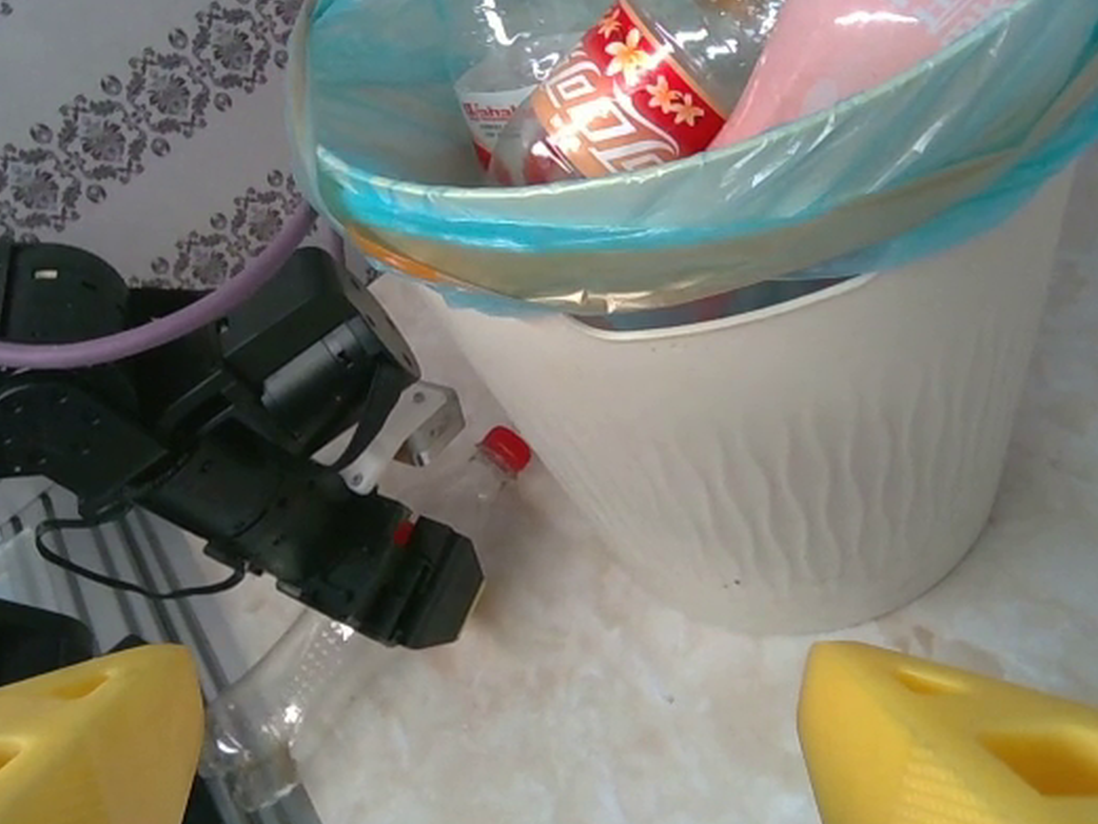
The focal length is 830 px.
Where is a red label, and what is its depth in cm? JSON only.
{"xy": [618, 108], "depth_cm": 26.5}
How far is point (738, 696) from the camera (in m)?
0.390
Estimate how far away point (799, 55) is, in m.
0.213
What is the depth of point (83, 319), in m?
0.281
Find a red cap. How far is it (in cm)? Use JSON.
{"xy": [492, 445], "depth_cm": 48.1}
